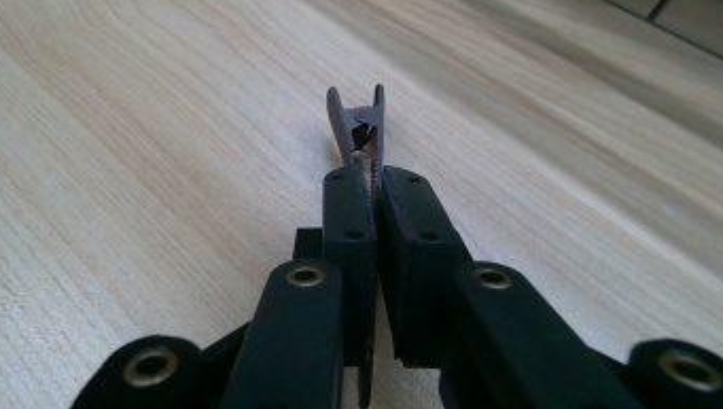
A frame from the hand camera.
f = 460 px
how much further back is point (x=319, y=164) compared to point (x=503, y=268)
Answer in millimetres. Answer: 52mm
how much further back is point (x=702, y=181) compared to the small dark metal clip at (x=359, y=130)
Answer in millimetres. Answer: 25mm
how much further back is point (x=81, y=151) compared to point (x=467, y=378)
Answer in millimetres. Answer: 55mm
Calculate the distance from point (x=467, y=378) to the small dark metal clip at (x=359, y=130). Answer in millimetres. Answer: 61mm
